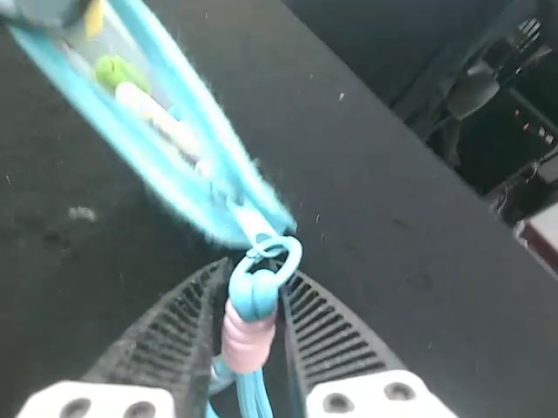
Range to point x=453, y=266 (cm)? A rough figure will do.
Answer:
37 centimetres
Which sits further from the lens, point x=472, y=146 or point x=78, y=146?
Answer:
Point x=472, y=146
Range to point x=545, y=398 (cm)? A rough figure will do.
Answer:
32 centimetres
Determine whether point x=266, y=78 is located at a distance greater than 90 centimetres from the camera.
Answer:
No
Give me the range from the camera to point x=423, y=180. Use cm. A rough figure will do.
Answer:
42 centimetres
